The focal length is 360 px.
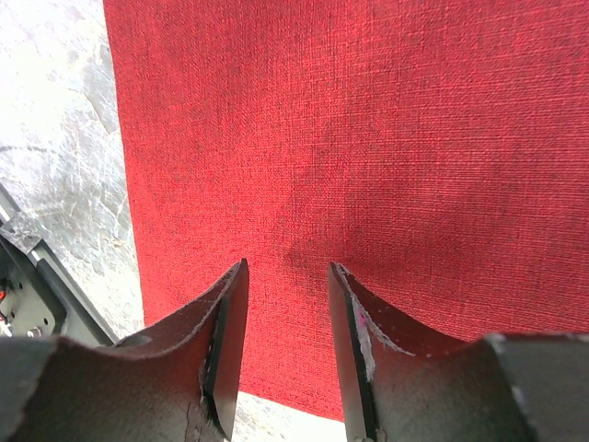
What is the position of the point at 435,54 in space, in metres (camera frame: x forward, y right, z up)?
(0.124, 0.050, 0.058)

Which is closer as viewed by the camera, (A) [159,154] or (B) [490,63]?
(B) [490,63]

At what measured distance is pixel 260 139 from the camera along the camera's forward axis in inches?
6.52

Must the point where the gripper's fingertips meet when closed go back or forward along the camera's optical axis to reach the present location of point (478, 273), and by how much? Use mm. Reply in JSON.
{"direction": "back", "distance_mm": 18}

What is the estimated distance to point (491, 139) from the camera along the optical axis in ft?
0.397

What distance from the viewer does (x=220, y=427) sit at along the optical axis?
0.090 m

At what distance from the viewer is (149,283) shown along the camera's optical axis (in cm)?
22.7

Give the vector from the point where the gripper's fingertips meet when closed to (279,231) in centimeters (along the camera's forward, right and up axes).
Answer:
(2.1, -0.4, 1.6)

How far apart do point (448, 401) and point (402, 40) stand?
123 millimetres

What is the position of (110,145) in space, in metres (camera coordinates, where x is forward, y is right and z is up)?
(0.220, -0.112, 0.047)

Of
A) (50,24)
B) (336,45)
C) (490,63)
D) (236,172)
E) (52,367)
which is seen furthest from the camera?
(50,24)

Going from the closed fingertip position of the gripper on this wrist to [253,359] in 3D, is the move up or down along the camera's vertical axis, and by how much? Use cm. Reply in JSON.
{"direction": "down", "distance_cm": 5.4}

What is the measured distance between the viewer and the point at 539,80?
0.365ft

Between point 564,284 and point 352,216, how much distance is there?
0.251ft

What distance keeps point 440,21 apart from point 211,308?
0.391 ft

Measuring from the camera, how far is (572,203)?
0.372 ft

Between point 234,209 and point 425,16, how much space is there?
0.115 metres

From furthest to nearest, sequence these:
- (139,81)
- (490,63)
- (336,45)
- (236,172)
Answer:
(139,81)
(236,172)
(336,45)
(490,63)

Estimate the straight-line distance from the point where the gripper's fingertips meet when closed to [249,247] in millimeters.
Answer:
38

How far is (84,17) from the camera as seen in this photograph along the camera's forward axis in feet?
0.690

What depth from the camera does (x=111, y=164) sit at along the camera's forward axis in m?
0.223

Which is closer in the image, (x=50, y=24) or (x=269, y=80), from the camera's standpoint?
(x=269, y=80)

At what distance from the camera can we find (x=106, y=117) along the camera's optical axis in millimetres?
218

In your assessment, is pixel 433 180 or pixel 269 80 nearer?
pixel 433 180

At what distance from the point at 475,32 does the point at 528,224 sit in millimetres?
66

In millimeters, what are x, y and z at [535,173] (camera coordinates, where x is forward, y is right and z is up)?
(117, 79, 16)

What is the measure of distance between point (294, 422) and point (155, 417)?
6.07 inches
